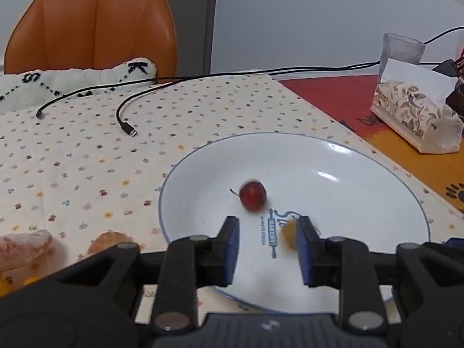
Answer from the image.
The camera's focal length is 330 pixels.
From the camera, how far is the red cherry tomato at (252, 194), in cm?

26.8 centimeters

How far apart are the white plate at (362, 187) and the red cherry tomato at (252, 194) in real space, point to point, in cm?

10.4 centimeters

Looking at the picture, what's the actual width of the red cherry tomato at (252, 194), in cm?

2.3 centimeters

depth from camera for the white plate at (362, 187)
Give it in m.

0.297 meters

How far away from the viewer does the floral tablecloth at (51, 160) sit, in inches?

11.8 inches

